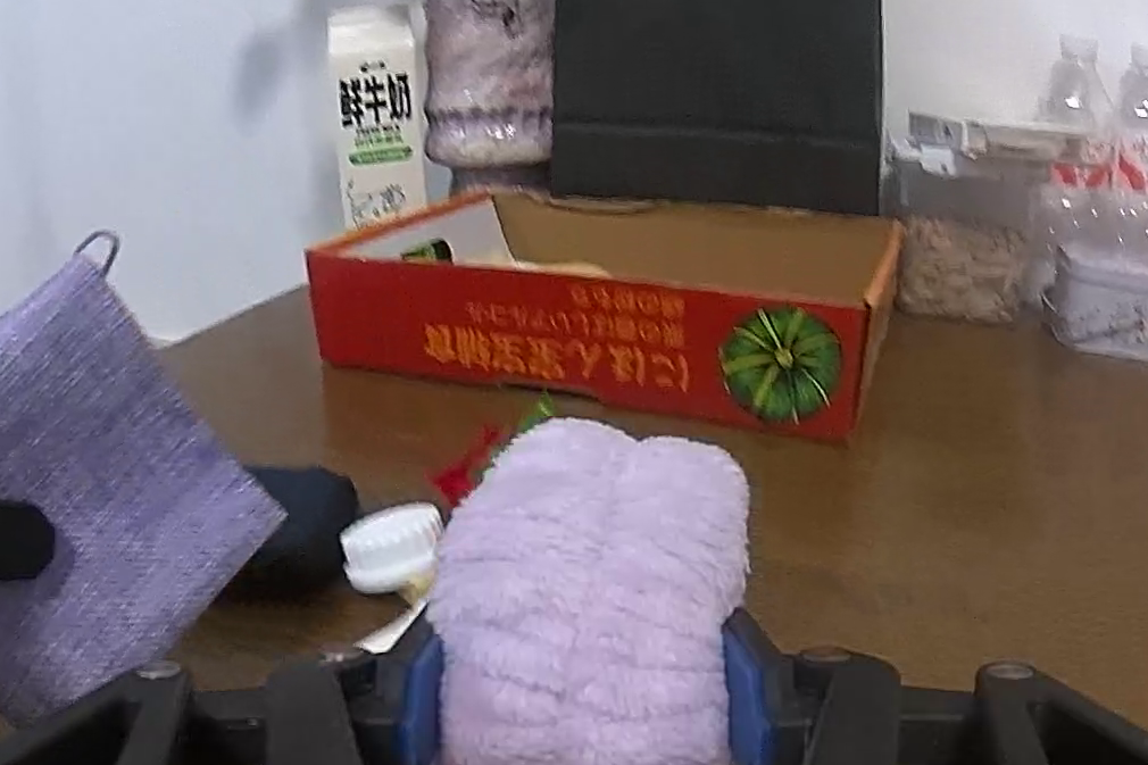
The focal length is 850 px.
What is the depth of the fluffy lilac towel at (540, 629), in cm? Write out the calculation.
True size: about 4.0 cm
Opposite edges: (432, 619), (721, 647)
Size in the image = sqrt((721 - 432)^2 + (647 - 619)^2) = 290 px
Depth = focal length * true size / size in the image = 850 * 4.0 / 290 = 11.7 cm
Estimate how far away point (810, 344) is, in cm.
38.4
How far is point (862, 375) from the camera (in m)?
0.388
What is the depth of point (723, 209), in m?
0.602
